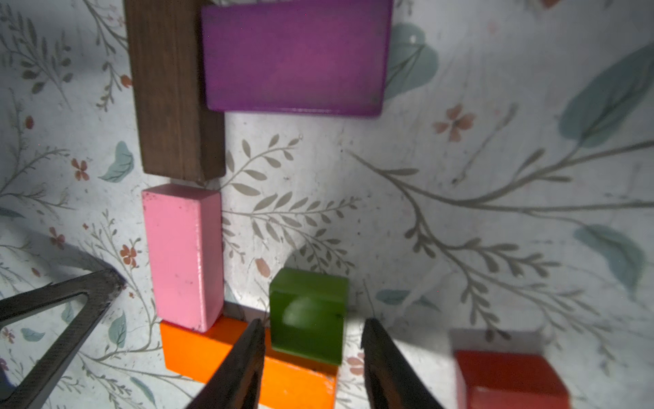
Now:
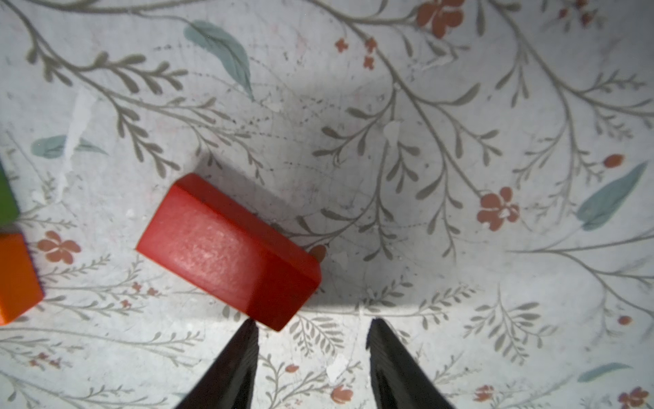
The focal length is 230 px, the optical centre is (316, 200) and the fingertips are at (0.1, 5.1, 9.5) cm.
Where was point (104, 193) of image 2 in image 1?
[423, 339]
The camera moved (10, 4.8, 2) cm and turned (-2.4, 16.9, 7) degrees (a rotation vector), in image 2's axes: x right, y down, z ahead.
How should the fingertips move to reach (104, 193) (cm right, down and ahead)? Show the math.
Same point in image 1: (423, 339)
Lens distortion: small
Corrected for the turn = (423, 339) rotated by (2.4, -16.9, -7) degrees = (361, 306)
Disparity in x = 361 - 104 = 257 px
Pixels from centre = 361 - 316 = 45 px
Depth = (focal length * move right - pixels from centre * move ahead) / disparity = (230 * 10 - 45 * 2) / 257 = (2300 - 90) / 257 = 2210 / 257 = 8.6 cm
Right of the camera = (x - centre x) * depth / focal length = (104 - 316) * 8.6 / 230 = -7.9 cm
Down from the camera = (y - centre y) * depth / focal length = (193 - 200) * 8.6 / 230 = -0.3 cm
From the fingertips = (right, down, depth) - fingertips = (-7.9, -0.3, 8.6) - (0.1, 5.1, 9.5) = (-8.0, -5.4, -0.9) cm
Is that point where the fingertips would close? no
